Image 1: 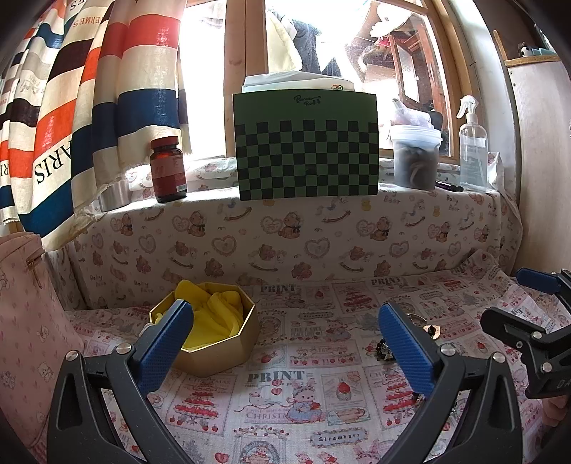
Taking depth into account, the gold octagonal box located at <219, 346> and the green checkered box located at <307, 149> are 22.5 centimetres apart.
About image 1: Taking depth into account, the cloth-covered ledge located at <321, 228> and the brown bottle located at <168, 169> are 24.4 centimetres apart.
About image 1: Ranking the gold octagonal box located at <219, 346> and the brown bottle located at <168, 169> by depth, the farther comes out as the brown bottle.
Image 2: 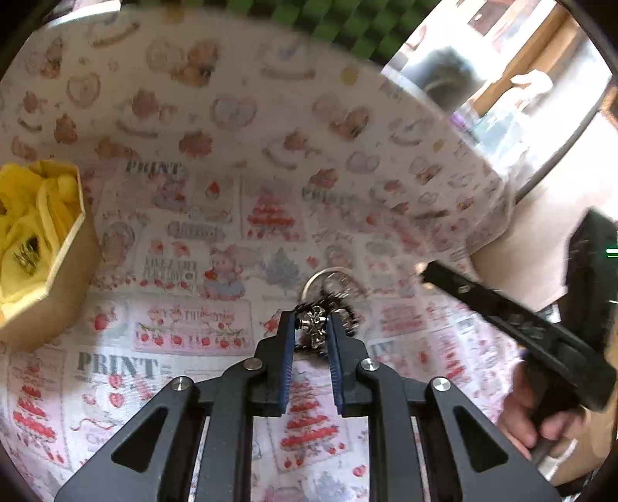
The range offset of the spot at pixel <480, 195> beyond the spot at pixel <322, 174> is 7.2 centimetres.
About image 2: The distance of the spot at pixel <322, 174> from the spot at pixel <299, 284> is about 12.0 centimetres.
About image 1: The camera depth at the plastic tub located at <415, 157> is 28.7 centimetres.
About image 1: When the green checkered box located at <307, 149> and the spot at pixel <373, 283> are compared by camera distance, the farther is the spot at pixel <373, 283>.
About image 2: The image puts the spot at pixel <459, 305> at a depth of 25.7 centimetres.
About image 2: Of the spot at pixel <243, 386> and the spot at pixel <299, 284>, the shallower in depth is the spot at pixel <243, 386>.
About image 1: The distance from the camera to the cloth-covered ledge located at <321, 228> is 29.9 centimetres.
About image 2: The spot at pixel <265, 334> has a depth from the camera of 14.2 centimetres.
